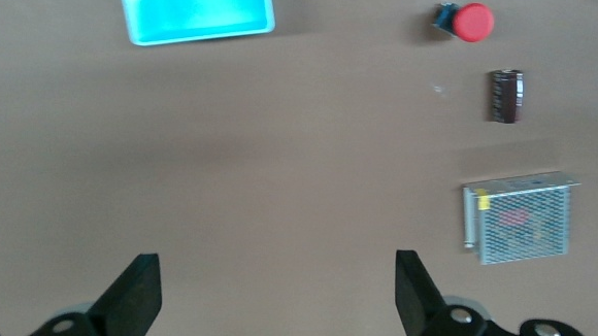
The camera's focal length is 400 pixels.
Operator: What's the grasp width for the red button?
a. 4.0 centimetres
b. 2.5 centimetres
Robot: a.
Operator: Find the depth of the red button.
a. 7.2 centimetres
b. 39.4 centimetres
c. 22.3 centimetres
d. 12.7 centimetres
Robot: b.
